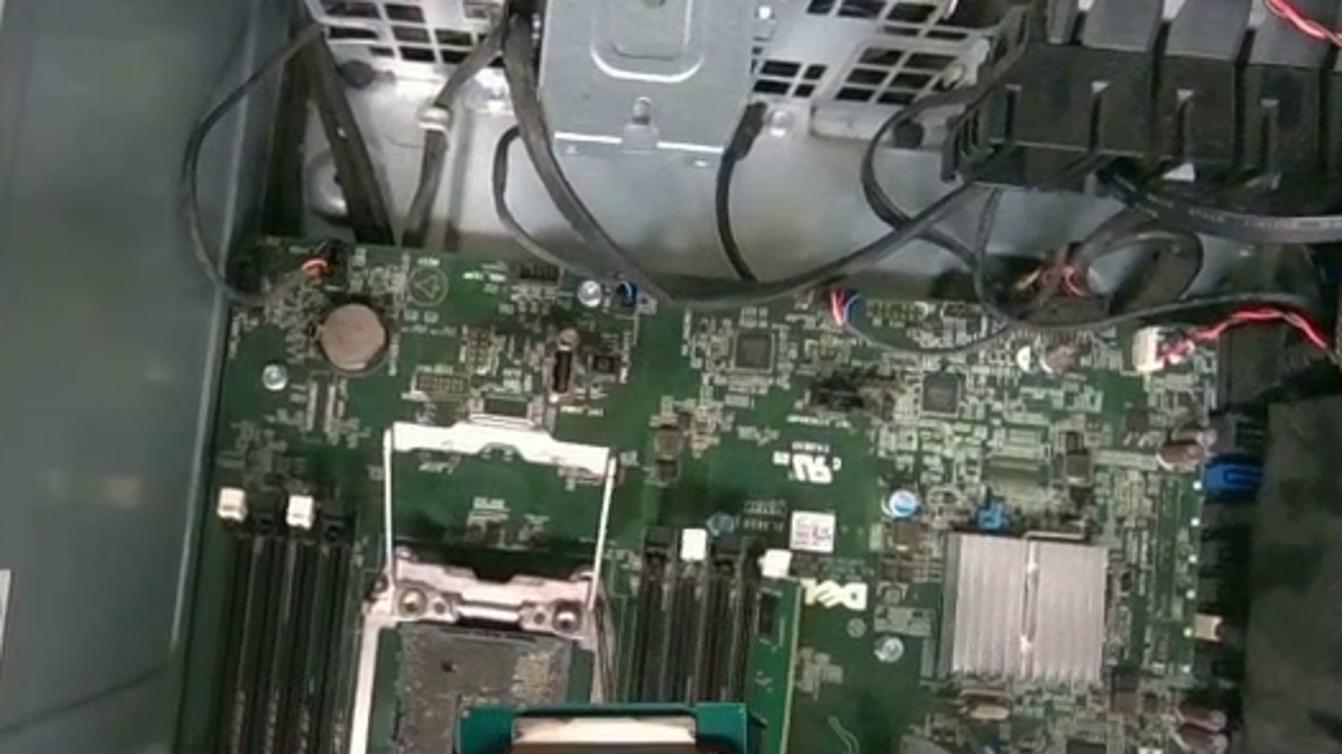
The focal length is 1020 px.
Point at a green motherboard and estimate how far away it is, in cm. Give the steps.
Location: (865, 540)
Edge pixels: (200, 581), (1193, 616)
Size in the image = √((1193 - 200)² + (616 - 581)²) = 994 px
Actual size ≈ 30.2 cm
Distance from the camera = focal length · actual size / size in the image = 1020 · 30.2 / 994 = 31.0 cm
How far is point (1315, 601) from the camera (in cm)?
25.6
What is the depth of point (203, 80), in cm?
28.2
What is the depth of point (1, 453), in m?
0.20
